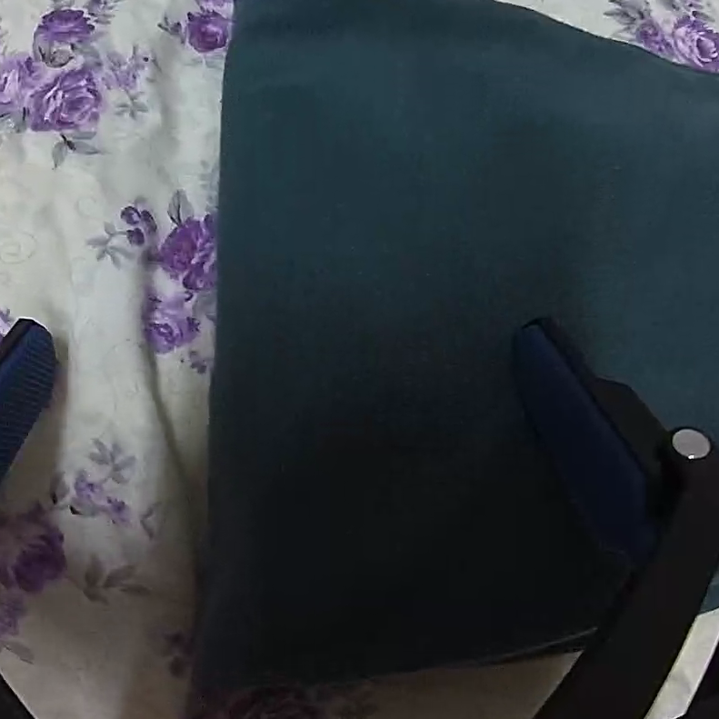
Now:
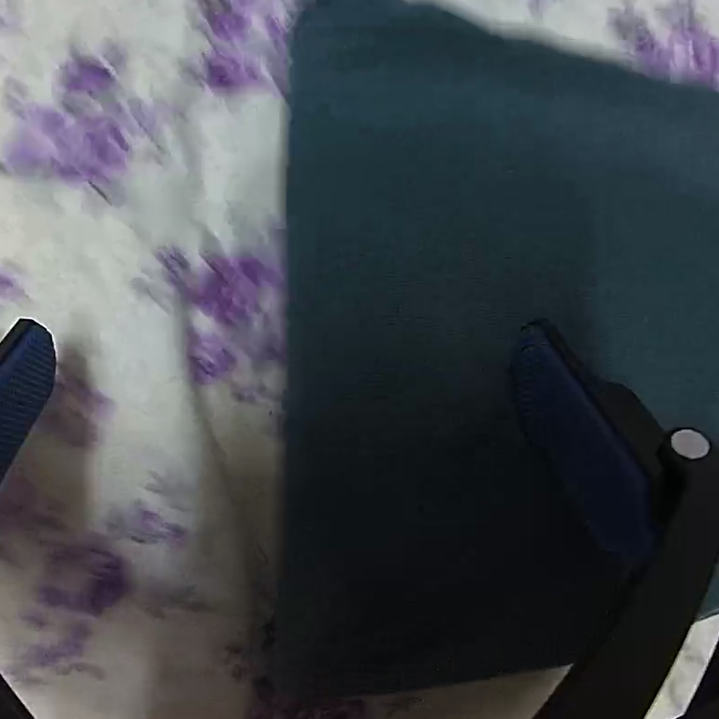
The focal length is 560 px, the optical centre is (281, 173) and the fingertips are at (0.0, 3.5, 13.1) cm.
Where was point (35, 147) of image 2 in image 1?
[9, 97]
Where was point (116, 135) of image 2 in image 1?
[92, 88]
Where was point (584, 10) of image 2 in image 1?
out of view
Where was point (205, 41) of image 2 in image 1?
out of view
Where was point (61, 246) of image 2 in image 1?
[23, 196]
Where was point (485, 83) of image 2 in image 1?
[453, 51]
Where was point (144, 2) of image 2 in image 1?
out of view
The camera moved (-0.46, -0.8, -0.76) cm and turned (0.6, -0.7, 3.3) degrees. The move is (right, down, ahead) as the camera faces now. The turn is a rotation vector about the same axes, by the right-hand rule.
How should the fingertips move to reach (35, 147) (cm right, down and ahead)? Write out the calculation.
In image 1: (9, 97)
Lens distortion: too large to triangulate
Estimated depth: about 15.1 cm
Right of the camera: about -7.1 cm
Down from the camera: about -0.7 cm
Offset = (right, down, depth) - fingertips = (-7.1, -0.7, 15.1) - (0.0, 3.5, 13.1) = (-7.1, -4.2, 2.0) cm
Is that point where the fingertips would close? no
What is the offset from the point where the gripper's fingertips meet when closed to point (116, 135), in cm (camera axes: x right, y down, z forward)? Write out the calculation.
In image 1: (92, 88)
Lens distortion: too large to triangulate
Estimated depth: about 15.4 cm
Right of the camera: about -4.7 cm
Down from the camera: about -1.1 cm
Offset = (right, down, depth) - fingertips = (-4.7, -1.1, 15.4) - (0.0, 3.5, 13.1) = (-4.7, -4.6, 2.3) cm
Is that point where the fingertips would close? no
